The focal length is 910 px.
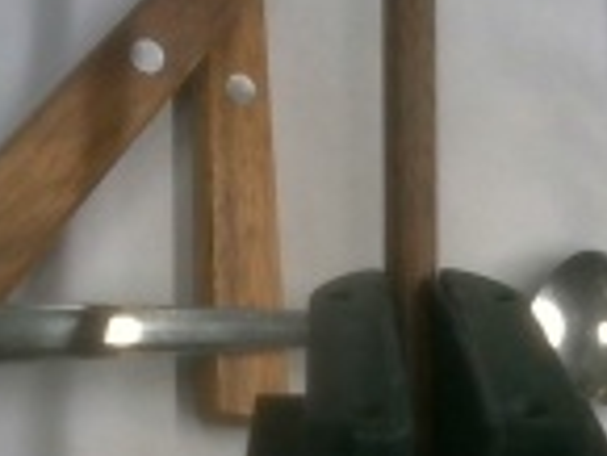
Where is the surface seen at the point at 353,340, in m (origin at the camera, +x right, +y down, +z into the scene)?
(0.005, 0.011, 0.086)

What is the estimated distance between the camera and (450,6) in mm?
220

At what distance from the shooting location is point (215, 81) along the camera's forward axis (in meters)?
0.170

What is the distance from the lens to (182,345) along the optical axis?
0.149 m

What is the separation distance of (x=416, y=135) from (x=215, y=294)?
0.247 feet

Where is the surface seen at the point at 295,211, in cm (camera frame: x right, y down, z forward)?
(-0.2, -0.3, 18.4)

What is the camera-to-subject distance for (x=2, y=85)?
0.525 feet

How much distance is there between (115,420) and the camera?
0.154 meters

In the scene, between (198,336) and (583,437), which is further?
(198,336)

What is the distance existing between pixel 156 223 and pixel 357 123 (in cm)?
5.3

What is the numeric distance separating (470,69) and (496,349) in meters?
0.148

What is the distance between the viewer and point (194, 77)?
174mm

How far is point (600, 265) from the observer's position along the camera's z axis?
0.218 m

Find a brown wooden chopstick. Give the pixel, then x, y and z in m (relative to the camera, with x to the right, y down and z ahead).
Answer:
(408, 56), at (0.011, -0.017, 0.092)

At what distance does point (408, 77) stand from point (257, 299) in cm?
7.8

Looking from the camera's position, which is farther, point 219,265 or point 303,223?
point 303,223

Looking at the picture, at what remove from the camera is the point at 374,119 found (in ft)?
0.656

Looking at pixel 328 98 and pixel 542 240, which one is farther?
pixel 542 240
